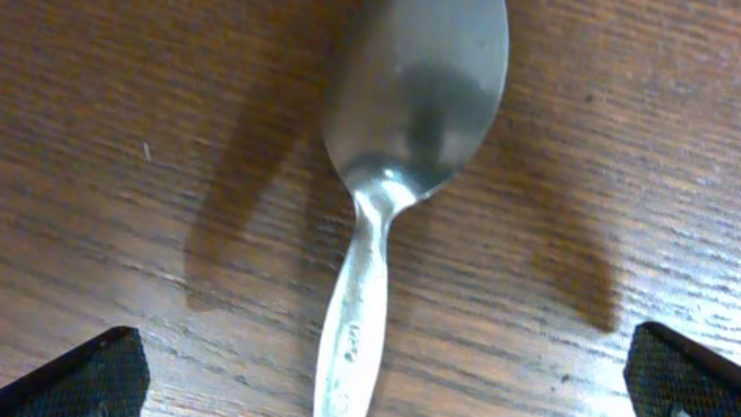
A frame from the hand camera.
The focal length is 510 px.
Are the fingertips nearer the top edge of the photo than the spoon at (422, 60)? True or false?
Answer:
False
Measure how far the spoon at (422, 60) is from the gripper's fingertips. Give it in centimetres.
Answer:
5.4
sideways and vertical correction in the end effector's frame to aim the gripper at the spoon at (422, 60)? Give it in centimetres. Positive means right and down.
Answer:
0.6, -5.2
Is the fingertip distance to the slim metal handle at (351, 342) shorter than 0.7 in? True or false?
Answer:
True
